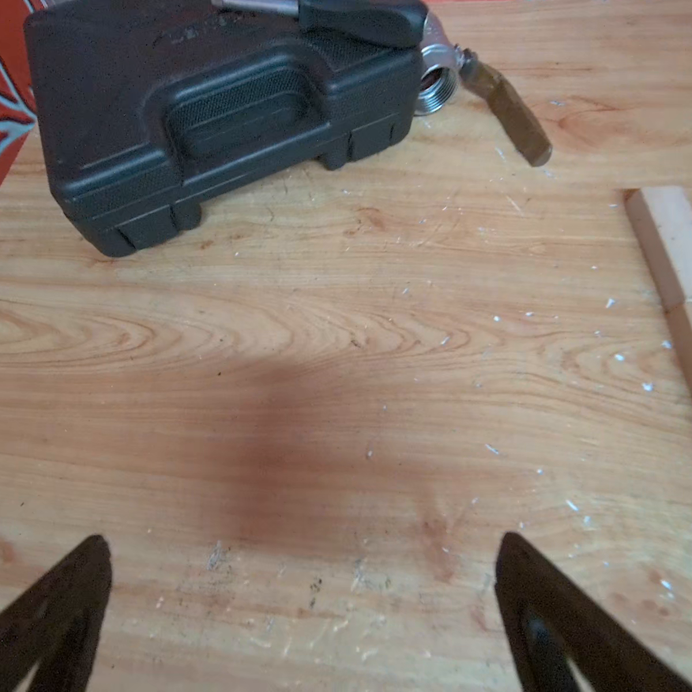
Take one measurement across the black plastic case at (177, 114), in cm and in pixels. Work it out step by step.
Real span ≈ 22.3 cm
Edges: (41, 136), (419, 77)
Apparent span = √((419 - 41)² + (136 - 77)²) = 383 px
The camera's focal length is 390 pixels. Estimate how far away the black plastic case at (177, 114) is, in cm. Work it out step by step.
Distance from the camera = focal length × real span / apparent span = 390 × 22.3 / 383 = 22.7 cm
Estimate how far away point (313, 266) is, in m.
0.247
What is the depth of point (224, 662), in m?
0.166
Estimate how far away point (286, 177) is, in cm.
27.8
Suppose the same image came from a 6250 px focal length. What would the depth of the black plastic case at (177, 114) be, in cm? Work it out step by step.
Distance from the camera = focal length × real span / apparent span = 6250 × 22.3 / 383 = 363.9 cm
